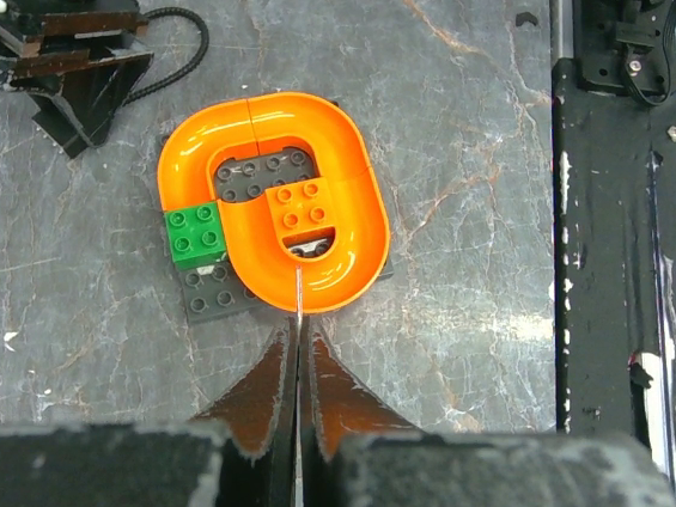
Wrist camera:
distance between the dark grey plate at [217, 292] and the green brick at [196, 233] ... 37 mm
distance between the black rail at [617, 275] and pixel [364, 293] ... 164 mm
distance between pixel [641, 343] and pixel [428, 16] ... 269 mm
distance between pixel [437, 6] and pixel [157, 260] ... 277 mm
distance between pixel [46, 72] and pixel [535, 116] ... 308 mm
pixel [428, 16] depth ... 392 mm
